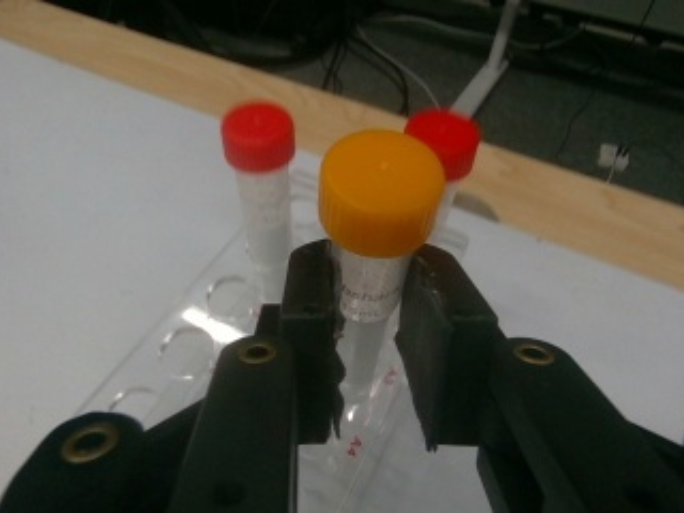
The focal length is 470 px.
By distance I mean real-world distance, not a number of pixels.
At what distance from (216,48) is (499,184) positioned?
4.484 ft

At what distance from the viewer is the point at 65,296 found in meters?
0.238

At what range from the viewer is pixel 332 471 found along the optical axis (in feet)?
0.415

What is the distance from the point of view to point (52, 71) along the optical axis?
371mm

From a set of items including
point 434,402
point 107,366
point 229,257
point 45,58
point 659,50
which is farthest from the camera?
point 659,50

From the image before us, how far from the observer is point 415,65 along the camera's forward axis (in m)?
1.585

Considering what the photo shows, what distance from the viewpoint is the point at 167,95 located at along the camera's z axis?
0.389 m

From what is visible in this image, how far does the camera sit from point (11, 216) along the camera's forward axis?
0.271m

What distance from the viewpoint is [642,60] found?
161.8 centimetres

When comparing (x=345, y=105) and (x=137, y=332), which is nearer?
(x=137, y=332)

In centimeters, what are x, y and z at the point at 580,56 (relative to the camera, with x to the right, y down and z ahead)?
(82.8, -69.6, 164.2)

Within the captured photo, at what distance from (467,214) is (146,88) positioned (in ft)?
0.961

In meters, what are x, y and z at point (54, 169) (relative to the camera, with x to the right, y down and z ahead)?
(-0.190, -0.057, 0.298)

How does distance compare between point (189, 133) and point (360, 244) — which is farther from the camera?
point (189, 133)

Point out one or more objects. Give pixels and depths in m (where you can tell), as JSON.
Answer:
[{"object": "clear plastic rack", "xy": [193, 345]}, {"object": "orange-capped tube", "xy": [379, 193], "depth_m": 0.062}]

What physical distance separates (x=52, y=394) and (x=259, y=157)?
16.2 cm

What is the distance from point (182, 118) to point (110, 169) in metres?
0.068

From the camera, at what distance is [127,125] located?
32.9cm
